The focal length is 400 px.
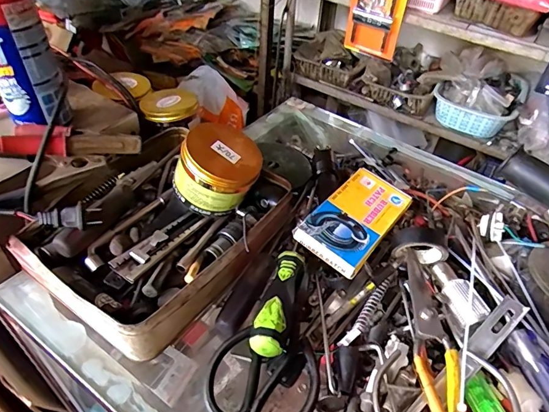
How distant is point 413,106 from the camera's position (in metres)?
1.140

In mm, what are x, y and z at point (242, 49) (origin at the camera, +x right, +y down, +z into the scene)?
(-108, -525, 1368)

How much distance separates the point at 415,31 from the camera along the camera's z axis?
4.101ft

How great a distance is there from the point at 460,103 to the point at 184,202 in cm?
92.1

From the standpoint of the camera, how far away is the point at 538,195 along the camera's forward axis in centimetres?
41.1

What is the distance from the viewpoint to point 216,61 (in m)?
1.403

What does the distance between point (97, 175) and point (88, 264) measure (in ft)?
0.375

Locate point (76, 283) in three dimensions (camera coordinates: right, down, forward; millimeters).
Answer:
(-175, 69, 358)

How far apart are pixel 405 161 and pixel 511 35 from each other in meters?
0.568

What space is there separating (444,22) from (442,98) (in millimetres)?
205

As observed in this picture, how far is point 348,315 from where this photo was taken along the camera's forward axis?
0.393 metres

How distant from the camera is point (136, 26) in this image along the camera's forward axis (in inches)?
59.98

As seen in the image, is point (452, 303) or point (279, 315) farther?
point (452, 303)

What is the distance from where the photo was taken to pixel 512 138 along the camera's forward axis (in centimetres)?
106.5

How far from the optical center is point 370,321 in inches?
15.35

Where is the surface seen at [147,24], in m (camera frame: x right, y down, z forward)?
(-0.466, -0.666, 1.506)

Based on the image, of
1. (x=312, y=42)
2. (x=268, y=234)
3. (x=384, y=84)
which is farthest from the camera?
(x=312, y=42)

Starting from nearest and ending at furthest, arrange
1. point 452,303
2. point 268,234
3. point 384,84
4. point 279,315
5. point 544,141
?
point 279,315, point 452,303, point 268,234, point 544,141, point 384,84

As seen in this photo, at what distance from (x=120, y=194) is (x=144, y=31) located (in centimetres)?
132.5

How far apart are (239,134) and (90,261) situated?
197mm

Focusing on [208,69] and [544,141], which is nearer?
[544,141]

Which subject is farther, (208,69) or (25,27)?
(208,69)

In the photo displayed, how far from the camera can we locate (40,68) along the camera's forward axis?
438mm
